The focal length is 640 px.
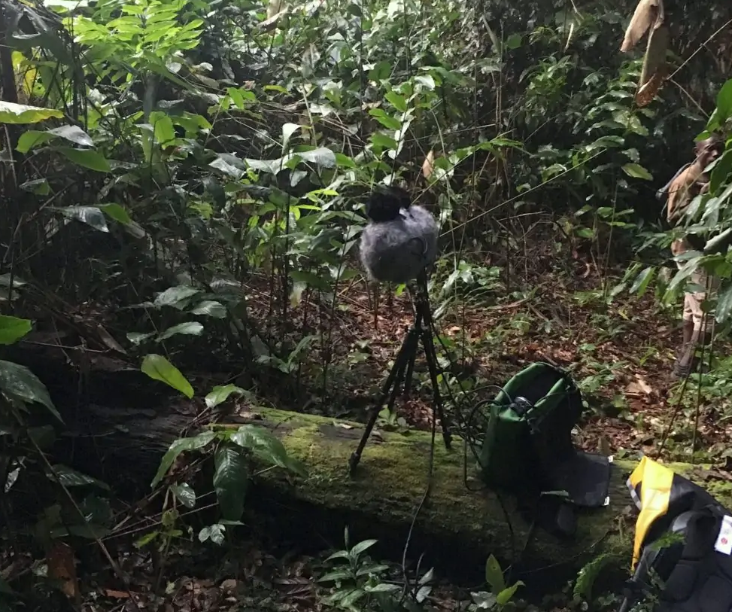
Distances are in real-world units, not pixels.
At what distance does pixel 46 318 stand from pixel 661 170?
388 cm

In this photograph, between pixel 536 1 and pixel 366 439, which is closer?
pixel 366 439

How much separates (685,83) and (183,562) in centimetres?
418

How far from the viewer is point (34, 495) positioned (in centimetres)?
206

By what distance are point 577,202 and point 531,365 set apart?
2.54 m

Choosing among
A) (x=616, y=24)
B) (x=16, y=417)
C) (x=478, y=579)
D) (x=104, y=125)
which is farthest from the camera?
(x=616, y=24)

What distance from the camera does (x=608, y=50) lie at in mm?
4438

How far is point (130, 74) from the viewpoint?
8.47ft

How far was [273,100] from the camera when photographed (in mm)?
5082

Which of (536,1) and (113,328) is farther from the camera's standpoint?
(536,1)

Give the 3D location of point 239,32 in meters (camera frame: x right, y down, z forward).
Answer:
(-1.09, -2.36, 5.55)

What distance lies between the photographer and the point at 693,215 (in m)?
2.19

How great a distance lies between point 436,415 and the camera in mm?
2562

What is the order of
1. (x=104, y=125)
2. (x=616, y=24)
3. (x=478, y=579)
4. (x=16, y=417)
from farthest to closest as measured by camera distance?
(x=616, y=24)
(x=104, y=125)
(x=478, y=579)
(x=16, y=417)

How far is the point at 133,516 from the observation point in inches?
87.6

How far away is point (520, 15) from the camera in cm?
465

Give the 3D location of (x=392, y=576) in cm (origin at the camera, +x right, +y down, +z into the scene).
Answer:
(9, 92, 220)

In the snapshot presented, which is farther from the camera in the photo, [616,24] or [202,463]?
[616,24]

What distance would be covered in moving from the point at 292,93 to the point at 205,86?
42.1 inches

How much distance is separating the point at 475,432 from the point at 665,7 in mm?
2182

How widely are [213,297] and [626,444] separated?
6.12 feet

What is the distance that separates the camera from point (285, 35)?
555 centimetres

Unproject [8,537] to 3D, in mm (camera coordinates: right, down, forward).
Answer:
(-1063, 688, 1951)
